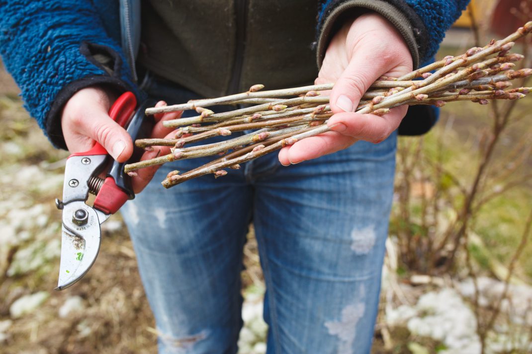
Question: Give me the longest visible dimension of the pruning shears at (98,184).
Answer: close to 0.198 m

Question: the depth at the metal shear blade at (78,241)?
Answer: Roughly 0.513 m.

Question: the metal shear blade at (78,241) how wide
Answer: It's about 0.035 m across.

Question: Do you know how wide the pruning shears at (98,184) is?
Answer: Something like 0.059 m.

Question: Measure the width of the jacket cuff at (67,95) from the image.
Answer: About 0.085 m.

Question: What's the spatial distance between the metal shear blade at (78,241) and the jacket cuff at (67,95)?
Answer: That's roughly 0.144 m.

